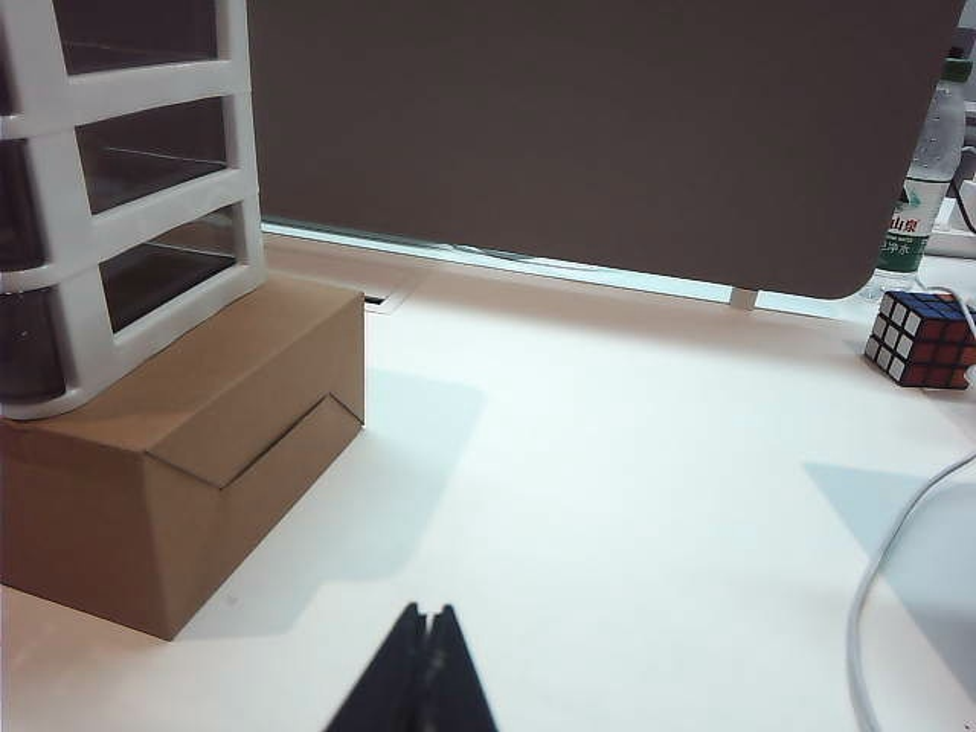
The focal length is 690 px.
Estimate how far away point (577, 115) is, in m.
0.609
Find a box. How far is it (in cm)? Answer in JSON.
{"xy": [185, 458], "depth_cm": 26.4}
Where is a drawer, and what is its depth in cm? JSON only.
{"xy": [93, 199], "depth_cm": 25.5}
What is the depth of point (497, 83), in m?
0.611
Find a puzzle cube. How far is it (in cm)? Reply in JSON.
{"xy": [921, 340], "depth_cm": 53.8}
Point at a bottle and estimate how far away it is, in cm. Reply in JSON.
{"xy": [915, 212], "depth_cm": 67.5}
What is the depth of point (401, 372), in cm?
49.5
